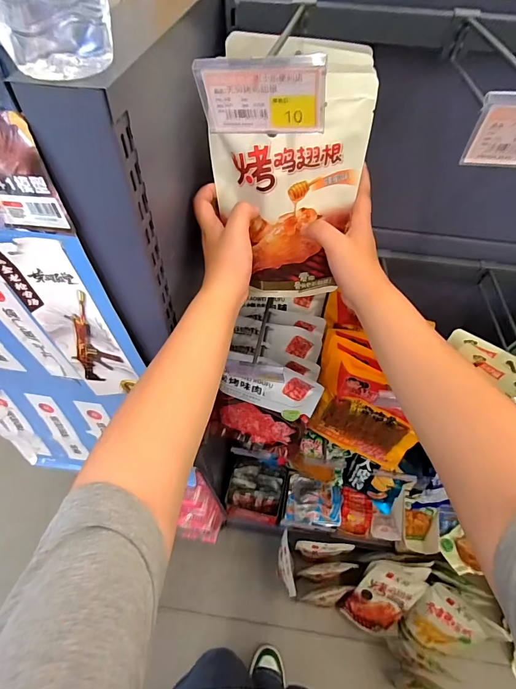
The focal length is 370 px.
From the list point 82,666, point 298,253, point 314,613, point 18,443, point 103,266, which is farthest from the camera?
point 314,613

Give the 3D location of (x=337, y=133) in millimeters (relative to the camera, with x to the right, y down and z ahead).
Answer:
(79, -209, 365)

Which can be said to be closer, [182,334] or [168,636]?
[182,334]

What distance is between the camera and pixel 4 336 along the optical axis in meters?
0.46

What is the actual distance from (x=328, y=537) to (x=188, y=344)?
95.5 centimetres

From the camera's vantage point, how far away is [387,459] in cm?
68.1

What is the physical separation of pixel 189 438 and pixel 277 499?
877 millimetres

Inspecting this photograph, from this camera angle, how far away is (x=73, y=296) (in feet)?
1.18

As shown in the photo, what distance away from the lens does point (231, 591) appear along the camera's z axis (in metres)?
1.13

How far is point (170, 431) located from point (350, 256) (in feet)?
0.79

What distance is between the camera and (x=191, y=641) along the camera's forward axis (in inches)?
40.99

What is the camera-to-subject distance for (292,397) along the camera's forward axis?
572 mm

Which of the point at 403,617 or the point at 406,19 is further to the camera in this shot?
the point at 403,617

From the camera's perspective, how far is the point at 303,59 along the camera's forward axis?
21.3 cm

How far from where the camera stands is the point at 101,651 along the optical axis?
177mm

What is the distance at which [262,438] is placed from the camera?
0.70m

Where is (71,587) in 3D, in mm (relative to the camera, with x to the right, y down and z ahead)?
(-99, 128, 194)

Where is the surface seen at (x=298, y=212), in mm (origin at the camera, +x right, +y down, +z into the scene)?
(46, -150, 417)

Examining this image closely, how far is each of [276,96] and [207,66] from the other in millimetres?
44

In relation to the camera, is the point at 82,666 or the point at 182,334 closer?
the point at 82,666

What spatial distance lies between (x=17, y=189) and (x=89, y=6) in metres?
0.13

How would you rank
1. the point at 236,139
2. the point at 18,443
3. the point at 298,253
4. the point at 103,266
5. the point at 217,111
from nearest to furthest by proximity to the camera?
the point at 217,111, the point at 103,266, the point at 236,139, the point at 298,253, the point at 18,443

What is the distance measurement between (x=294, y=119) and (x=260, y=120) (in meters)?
0.02
